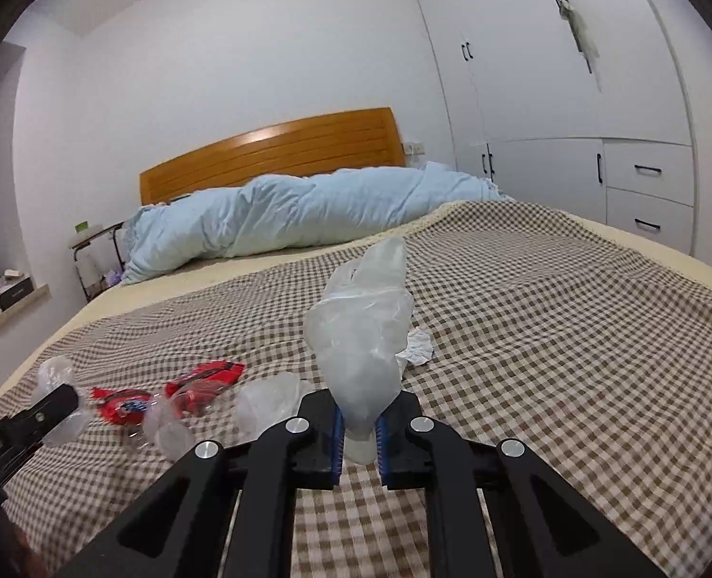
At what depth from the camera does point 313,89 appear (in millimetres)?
1594

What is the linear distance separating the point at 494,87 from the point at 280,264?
1.531 meters

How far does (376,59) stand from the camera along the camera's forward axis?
1.589m

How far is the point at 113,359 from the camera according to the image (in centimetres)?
37.1

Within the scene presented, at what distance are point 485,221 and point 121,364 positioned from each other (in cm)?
80.0

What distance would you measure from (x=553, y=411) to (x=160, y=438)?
0.317m

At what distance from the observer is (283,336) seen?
35.6 cm

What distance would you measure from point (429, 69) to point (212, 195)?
1809 mm

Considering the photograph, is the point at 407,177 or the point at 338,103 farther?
the point at 338,103

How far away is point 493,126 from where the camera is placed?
4.549 ft

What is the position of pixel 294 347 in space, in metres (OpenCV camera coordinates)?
(-0.070, 0.066, 0.324)

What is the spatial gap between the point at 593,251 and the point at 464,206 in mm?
358

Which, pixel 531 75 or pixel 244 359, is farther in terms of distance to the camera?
pixel 531 75

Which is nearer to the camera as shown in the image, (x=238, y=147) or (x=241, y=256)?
(x=241, y=256)

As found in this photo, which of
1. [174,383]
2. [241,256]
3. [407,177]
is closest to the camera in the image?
[174,383]

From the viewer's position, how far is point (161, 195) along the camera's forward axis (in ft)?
5.066

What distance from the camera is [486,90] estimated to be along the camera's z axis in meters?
1.299

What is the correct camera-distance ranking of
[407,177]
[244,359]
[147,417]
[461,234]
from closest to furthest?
1. [147,417]
2. [244,359]
3. [461,234]
4. [407,177]

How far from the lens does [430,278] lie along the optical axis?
432 mm

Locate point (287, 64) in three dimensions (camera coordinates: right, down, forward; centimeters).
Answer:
(-46.2, -149.8, 149.7)

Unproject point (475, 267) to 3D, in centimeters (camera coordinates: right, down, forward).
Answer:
(19.2, -3.5, 44.4)

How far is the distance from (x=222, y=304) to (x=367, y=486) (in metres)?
0.454

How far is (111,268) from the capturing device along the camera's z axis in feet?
4.920
